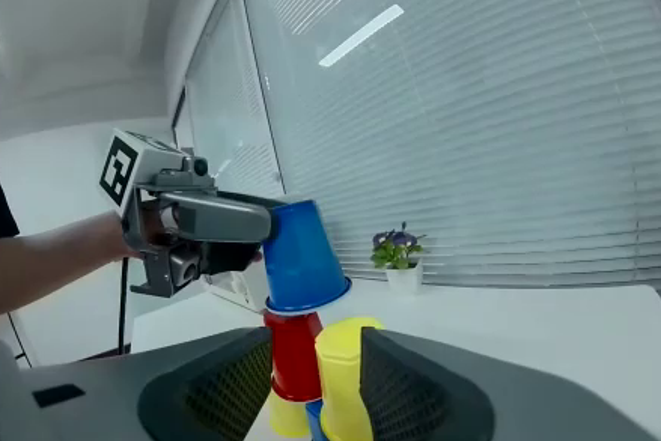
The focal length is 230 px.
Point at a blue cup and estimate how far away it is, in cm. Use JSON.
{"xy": [306, 277], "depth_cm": 15.3}
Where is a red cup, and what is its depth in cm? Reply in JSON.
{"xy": [295, 383], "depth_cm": 16.0}
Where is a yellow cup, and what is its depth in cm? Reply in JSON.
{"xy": [347, 425], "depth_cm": 11.6}
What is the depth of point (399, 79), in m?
0.454
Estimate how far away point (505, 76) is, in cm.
30.0
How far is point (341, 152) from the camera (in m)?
0.624
